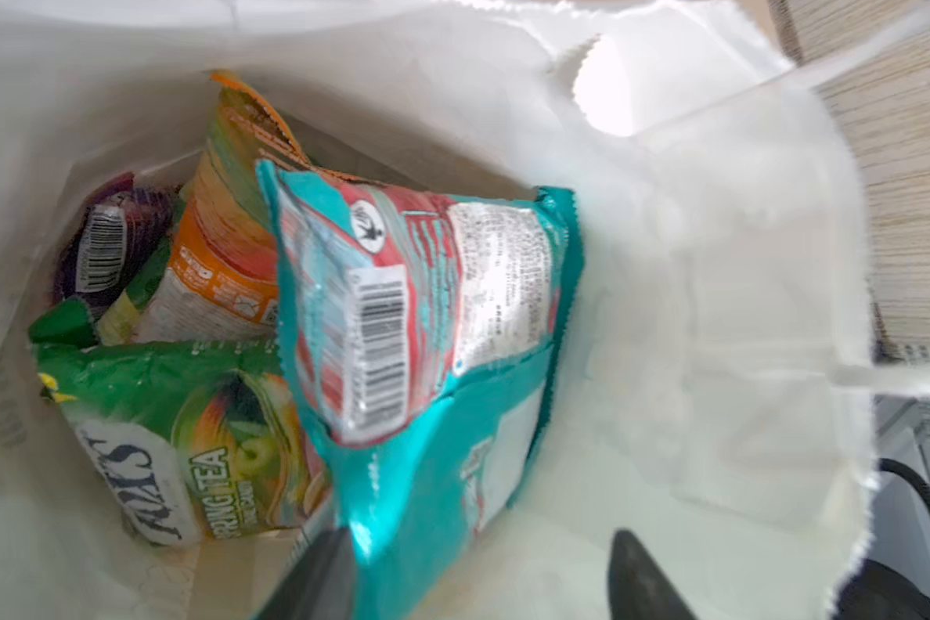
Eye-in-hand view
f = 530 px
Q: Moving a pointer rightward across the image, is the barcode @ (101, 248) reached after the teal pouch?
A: no
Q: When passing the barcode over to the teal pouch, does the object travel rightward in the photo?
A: yes
